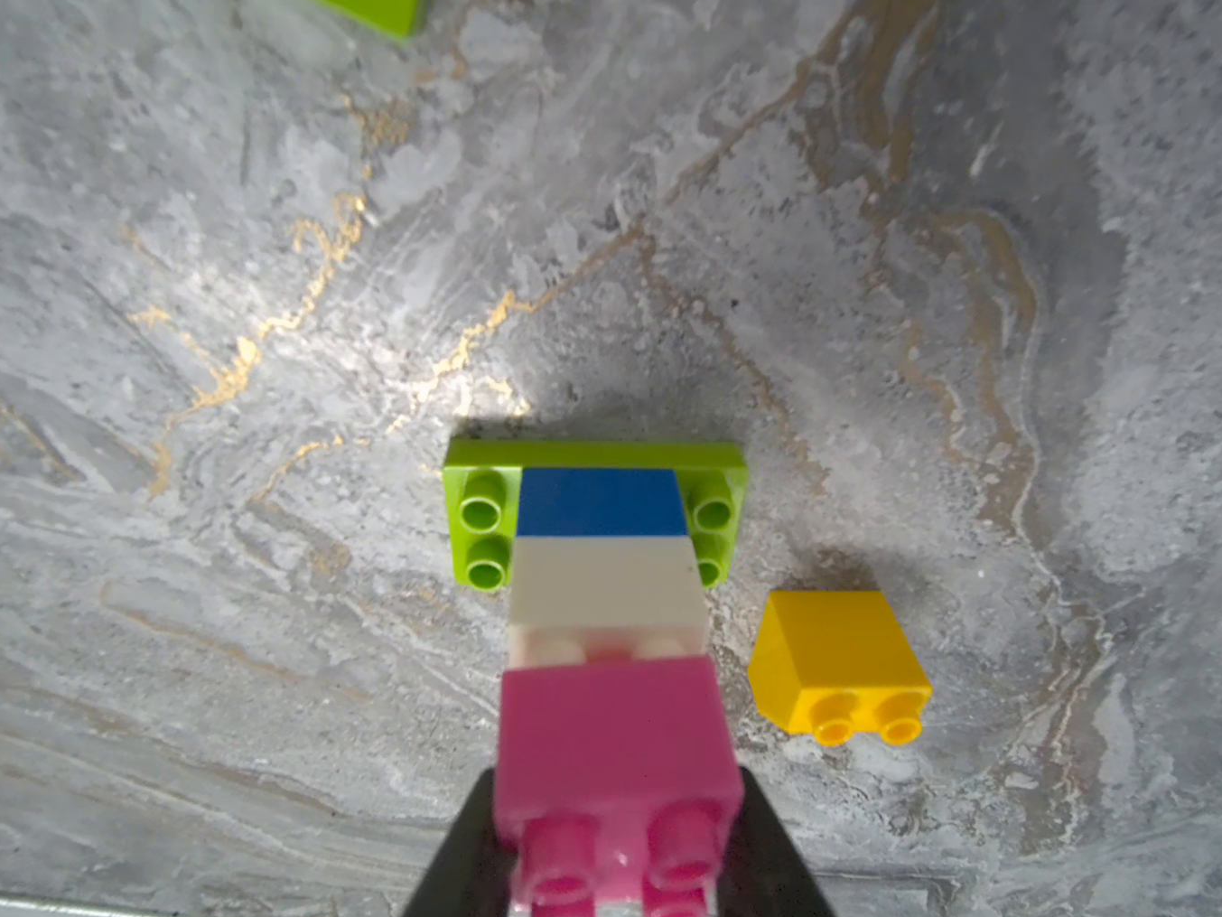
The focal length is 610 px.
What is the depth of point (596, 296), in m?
0.115
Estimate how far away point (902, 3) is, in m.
0.093
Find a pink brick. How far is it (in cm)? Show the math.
Position in the image: (620, 788)
Edges: (494, 810), (741, 788)
Apparent size = √((741 − 494)² + (810 − 788)²) = 248 px
Physical size ≈ 3.1 cm
Distance from the camera = focal length × physical size ÷ apparent size = 610 × 3.1 ÷ 248 = 7.6 cm
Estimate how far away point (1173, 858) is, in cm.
27.3
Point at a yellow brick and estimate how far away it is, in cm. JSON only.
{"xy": [837, 678], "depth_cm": 14.1}
